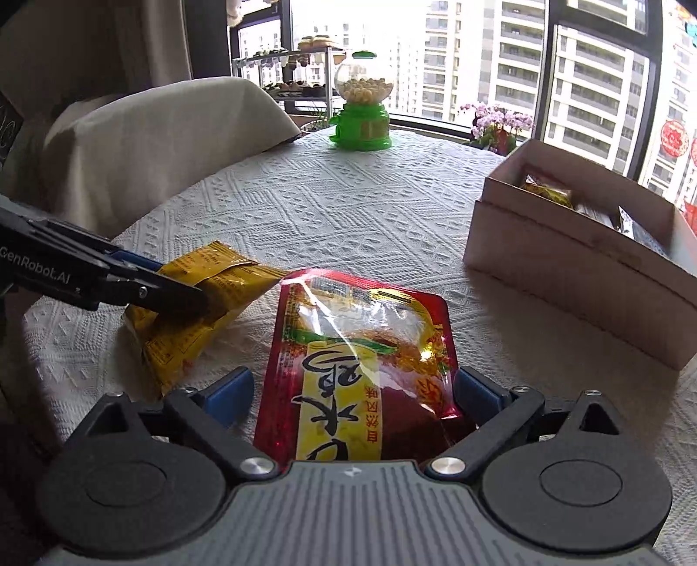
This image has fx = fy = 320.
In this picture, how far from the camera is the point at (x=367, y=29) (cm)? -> Approximately 177.7 centimetres.
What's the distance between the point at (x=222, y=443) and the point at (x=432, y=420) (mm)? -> Approximately 71 millimetres.
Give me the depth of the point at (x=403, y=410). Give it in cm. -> Approximately 10.3 centimetres.
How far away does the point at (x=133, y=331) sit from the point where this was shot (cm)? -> Approximately 15.2 centimetres.
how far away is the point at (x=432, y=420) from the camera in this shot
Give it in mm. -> Approximately 103 millimetres.
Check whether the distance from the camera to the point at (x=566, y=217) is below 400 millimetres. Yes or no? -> Yes.
